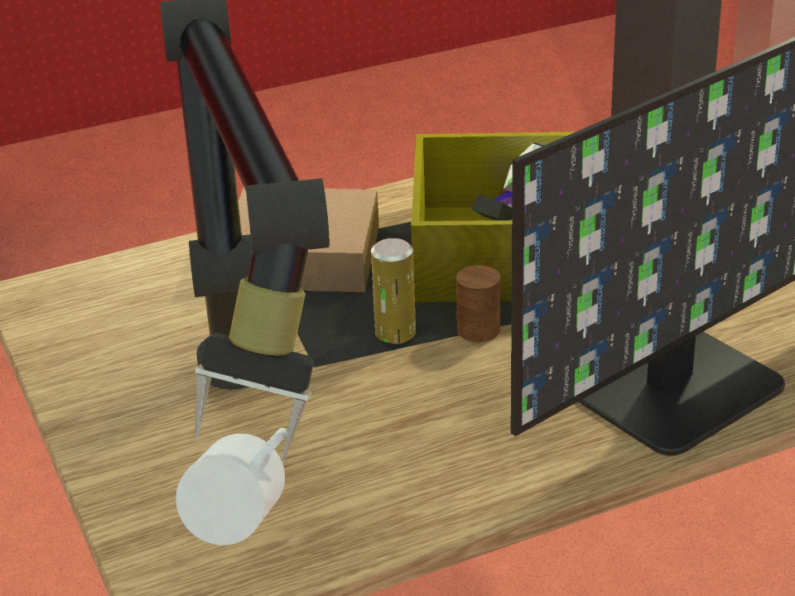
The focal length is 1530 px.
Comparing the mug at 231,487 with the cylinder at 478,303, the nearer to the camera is the mug.
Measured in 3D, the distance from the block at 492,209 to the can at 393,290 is 0.22 m.
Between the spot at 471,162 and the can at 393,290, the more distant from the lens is the spot at 471,162.
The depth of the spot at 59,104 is 4.41 m.
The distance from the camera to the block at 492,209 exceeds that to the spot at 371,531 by 0.38 m.
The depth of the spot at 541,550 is 2.92 m.
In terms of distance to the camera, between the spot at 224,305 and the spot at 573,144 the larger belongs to the spot at 224,305.
